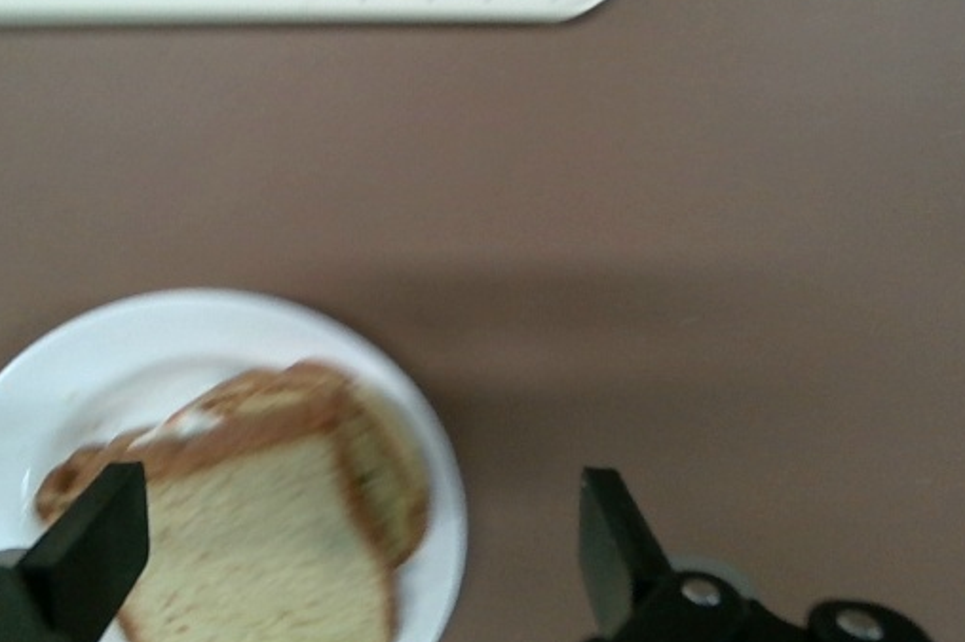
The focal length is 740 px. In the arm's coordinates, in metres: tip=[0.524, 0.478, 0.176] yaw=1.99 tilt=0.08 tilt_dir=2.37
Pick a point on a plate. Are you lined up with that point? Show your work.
Plate: at (130, 361)
Where the gripper would land: (364, 310)
Offset right in the picture ≈ -0.103 m
Offset up in the picture ≈ -0.014 m
Picture right, in the arm's axes = (cos(yaw), sin(yaw)) = (cos(1.99), sin(1.99)) = (-0.407, 0.913)
Picture up, in the arm's axes = (-sin(yaw), cos(yaw)) = (-0.913, -0.407)
Move = offset right × picture right + offset up × picture up = -0.103 × (-0.407, 0.913) + (-0.014) × (-0.913, -0.407) = (0.055, -0.088) m
Goal = tip + move = (0.524, 0.478) + (0.055, -0.088) = (0.579, 0.390) m
Length of the move = √(0.055² + (-0.088)²) = 0.104 m
Lined up (within 0.02 m)? 0.104 ≥ 0.02, so no
